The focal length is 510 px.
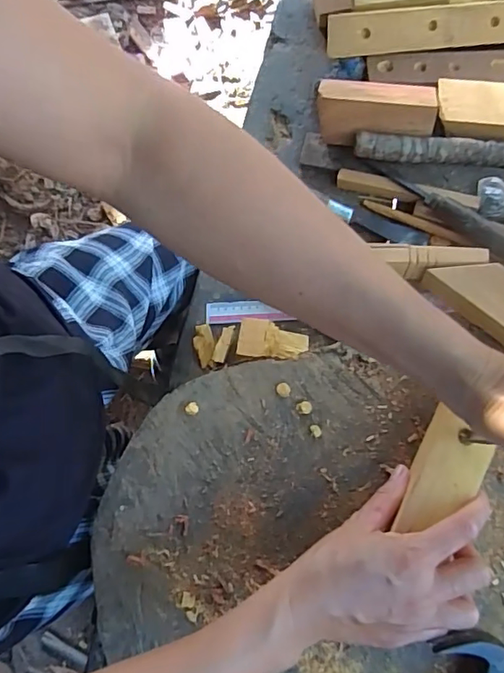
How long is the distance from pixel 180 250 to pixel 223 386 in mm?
180

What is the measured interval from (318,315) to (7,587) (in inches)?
10.65

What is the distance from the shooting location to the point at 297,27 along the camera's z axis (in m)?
0.78

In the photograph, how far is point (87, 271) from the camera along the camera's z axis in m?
0.56

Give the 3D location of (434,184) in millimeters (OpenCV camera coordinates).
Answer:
(247, -202, 667)

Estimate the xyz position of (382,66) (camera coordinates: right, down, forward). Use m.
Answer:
(0.183, -0.373, 0.701)

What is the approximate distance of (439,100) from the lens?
0.65 m

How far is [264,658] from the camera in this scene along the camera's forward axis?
0.30 metres

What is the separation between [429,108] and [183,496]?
551 mm

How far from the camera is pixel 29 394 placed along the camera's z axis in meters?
0.34

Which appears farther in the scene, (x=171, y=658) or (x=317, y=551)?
(x=317, y=551)

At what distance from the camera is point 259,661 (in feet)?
1.00

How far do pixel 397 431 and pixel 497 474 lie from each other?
0.08m

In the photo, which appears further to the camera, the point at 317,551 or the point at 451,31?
the point at 451,31

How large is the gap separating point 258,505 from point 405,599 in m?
0.13

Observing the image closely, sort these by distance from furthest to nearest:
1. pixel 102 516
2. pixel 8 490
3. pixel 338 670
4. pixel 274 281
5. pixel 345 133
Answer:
1. pixel 345 133
2. pixel 102 516
3. pixel 338 670
4. pixel 8 490
5. pixel 274 281

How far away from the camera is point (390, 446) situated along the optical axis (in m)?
0.40

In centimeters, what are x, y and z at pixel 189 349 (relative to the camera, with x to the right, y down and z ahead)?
(-7.6, 1.7, 65.5)

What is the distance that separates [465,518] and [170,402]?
24.4cm

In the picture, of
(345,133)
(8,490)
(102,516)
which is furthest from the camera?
(345,133)

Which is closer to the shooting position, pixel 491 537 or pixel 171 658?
pixel 171 658

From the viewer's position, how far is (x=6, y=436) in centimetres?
32.3

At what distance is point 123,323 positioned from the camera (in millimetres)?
532
